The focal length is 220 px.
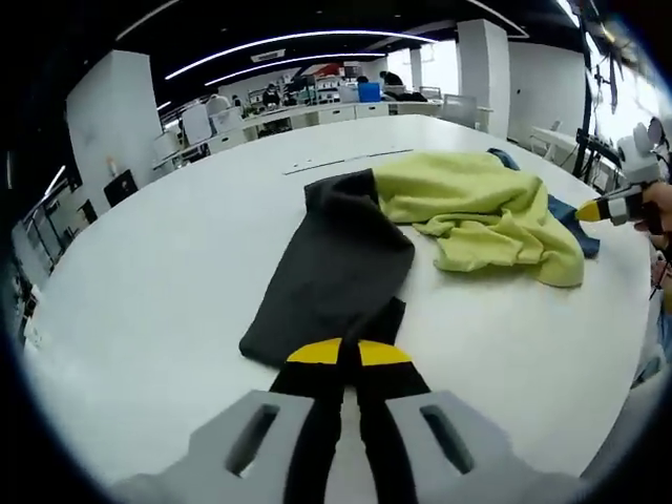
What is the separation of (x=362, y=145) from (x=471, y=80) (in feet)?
14.711

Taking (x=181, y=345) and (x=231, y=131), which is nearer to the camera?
(x=181, y=345)

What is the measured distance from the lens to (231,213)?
0.310 meters

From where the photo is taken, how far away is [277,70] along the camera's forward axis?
4.394m

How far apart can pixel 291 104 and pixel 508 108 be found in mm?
4886

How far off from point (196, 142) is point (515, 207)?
2412 mm

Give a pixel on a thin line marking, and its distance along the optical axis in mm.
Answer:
(348, 160), 432 mm

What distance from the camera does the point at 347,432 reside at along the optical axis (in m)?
0.094

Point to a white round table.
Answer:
[146,284]

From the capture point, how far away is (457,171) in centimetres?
24.5

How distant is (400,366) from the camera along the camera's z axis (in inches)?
3.25

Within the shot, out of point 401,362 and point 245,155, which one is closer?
point 401,362

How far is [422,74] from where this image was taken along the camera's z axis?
13.745 ft

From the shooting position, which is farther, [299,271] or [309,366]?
[299,271]

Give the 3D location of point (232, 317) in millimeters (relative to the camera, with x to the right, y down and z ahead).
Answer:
(-96, 59, 164)

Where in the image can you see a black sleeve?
(336, 268)

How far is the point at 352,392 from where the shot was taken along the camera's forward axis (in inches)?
4.47

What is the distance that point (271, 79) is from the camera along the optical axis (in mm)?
4468

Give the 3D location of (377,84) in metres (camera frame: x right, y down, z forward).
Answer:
(0.362, -1.877, 2.019)

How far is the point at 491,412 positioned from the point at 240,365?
171 mm
